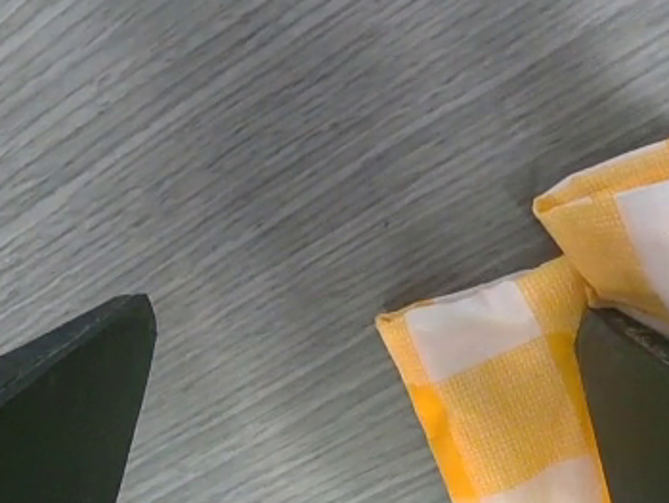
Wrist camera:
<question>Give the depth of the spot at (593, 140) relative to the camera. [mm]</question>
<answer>144 mm</answer>
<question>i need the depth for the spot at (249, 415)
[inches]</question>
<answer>6.9 in</answer>
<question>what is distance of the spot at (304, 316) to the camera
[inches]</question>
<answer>6.5 in</answer>
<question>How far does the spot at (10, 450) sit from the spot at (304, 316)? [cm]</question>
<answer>7.8 cm</answer>
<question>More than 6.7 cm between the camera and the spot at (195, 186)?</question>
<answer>yes</answer>
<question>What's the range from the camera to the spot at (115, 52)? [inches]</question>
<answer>6.4 in</answer>
